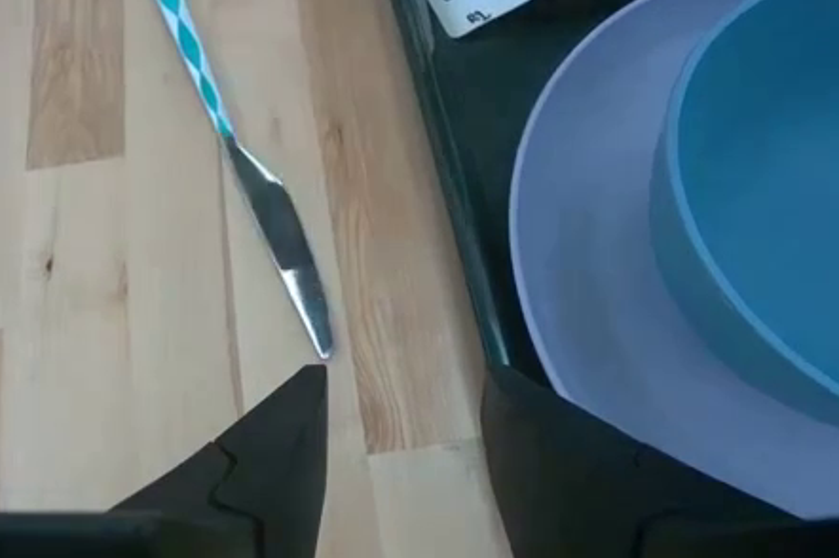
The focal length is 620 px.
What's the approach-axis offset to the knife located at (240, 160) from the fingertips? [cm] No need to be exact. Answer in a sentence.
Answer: In the pointing direction, the distance still to close between the jaws and the knife located at (240, 160) is 18 cm.
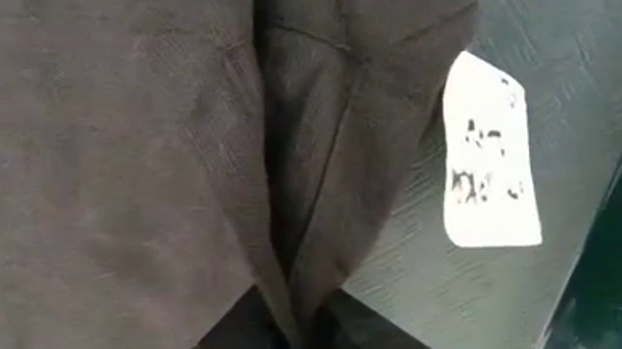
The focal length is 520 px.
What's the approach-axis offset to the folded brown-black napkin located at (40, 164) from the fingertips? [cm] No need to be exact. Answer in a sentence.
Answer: In the pointing direction, the distance still to close between the jaws and the folded brown-black napkin located at (40, 164) is 4 cm.
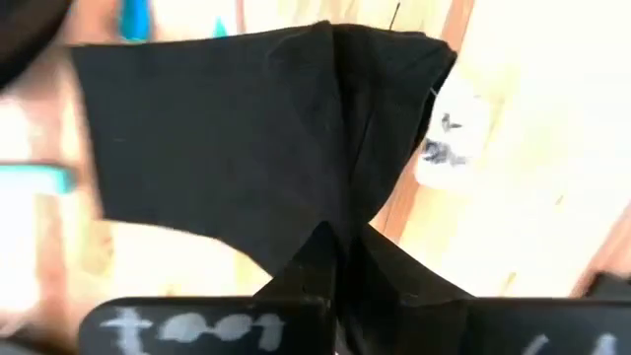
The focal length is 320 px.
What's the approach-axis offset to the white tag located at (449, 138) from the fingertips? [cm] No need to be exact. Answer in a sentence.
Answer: In the pointing direction, the distance still to close between the jaws and the white tag located at (449, 138) is 7 cm.
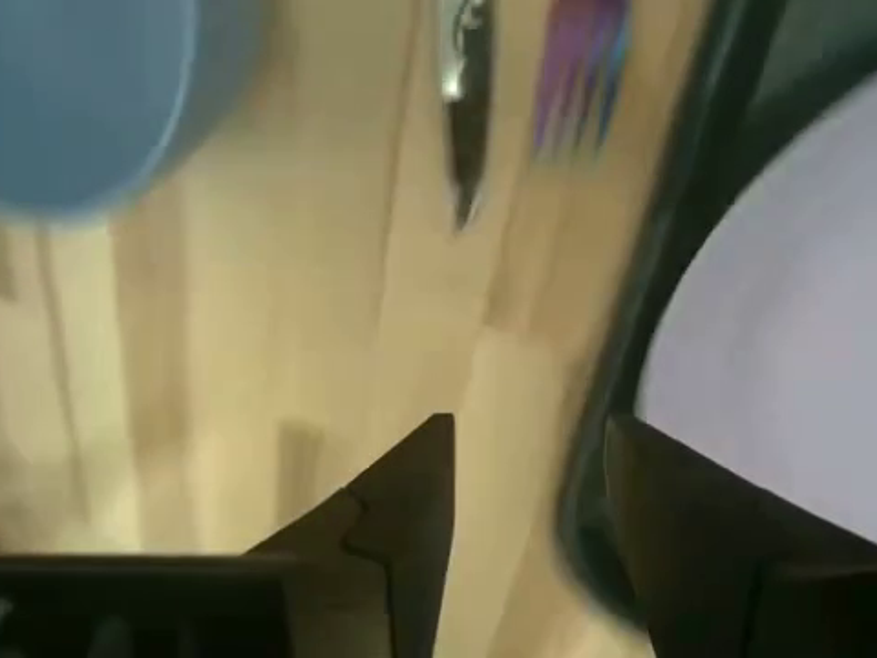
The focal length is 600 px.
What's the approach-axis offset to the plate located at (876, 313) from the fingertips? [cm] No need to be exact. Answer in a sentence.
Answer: In the pointing direction, the distance still to close between the jaws and the plate located at (876, 313) is 9 cm.
